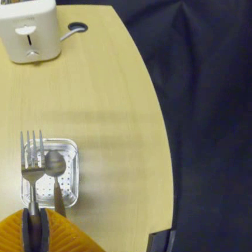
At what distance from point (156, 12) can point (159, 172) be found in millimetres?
703

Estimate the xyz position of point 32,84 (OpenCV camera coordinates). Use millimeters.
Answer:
(-195, -107, 360)

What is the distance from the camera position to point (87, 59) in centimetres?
42.3

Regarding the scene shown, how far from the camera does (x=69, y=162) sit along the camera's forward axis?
1.038ft

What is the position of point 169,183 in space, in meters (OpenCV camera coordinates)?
(0.101, 0.130, 0.370)

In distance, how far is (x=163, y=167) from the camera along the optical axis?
37.9cm

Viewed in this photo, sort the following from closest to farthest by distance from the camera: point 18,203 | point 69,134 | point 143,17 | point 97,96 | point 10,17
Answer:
point 10,17
point 18,203
point 69,134
point 97,96
point 143,17

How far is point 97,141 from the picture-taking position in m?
0.354

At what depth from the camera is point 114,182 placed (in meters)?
0.334

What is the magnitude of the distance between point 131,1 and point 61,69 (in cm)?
52.6

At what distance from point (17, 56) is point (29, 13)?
0.132 meters

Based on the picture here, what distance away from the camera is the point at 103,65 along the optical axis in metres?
0.428

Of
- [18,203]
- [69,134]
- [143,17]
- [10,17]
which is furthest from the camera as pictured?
[143,17]

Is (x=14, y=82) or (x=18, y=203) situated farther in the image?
(x=14, y=82)

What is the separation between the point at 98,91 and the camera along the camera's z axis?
398mm

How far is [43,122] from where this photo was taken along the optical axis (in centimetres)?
33.6

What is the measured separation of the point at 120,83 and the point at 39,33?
21.2 cm

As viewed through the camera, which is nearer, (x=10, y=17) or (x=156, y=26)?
(x=10, y=17)

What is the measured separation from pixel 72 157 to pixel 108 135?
8.7cm

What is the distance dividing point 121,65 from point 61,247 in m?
0.440

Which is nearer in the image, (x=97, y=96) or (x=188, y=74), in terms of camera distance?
(x=97, y=96)

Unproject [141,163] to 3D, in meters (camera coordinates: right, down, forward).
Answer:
(0.035, 0.082, 0.366)

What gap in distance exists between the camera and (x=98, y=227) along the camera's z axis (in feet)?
0.958
